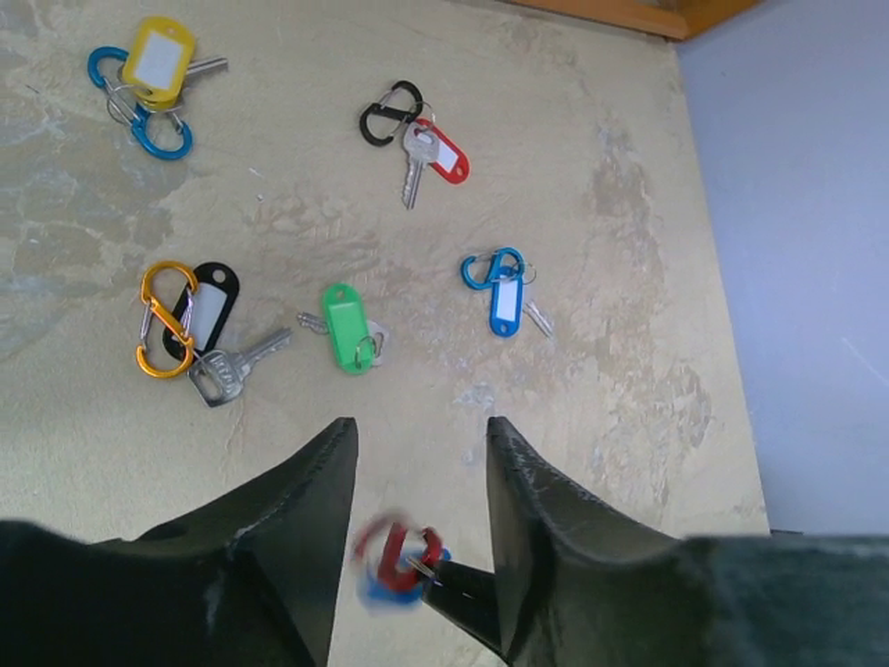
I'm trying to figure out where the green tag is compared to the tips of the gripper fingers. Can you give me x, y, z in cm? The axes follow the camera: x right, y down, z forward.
(-5.0, -4.4, 13.9)
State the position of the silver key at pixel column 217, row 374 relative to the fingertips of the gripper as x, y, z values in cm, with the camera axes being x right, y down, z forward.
(-9.9, -0.8, 9.8)
